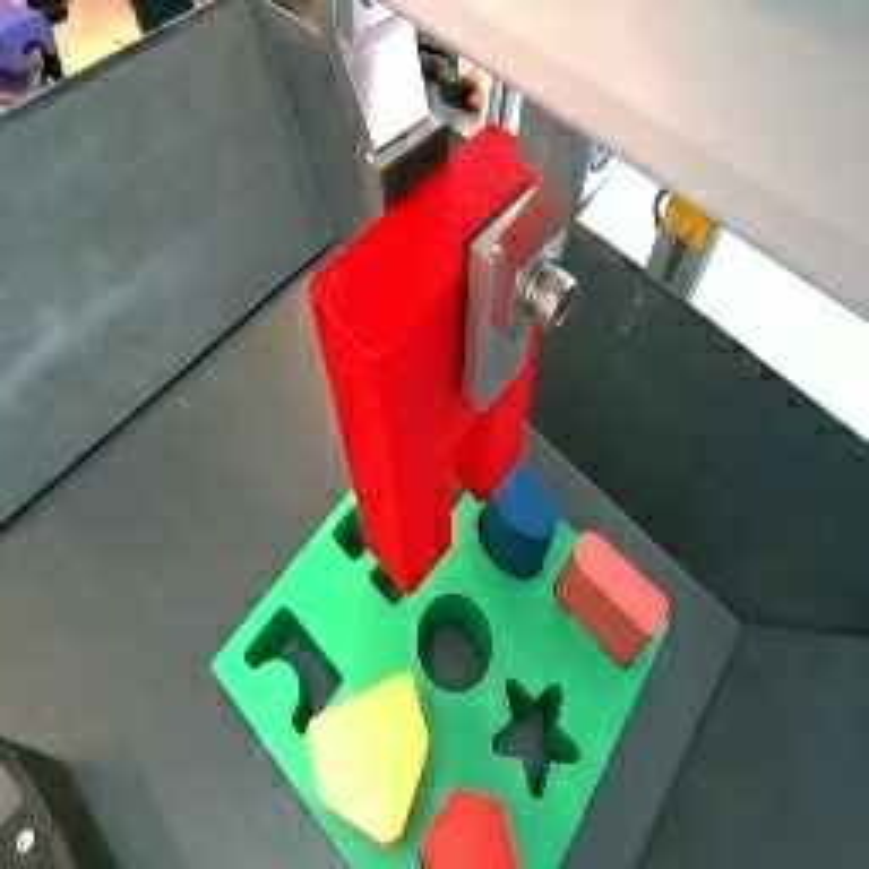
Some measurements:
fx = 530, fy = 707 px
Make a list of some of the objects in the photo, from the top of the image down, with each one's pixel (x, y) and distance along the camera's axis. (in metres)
1. green shape sorting board: [531, 643]; 0.368 m
2. yellow block: [368, 751]; 0.291 m

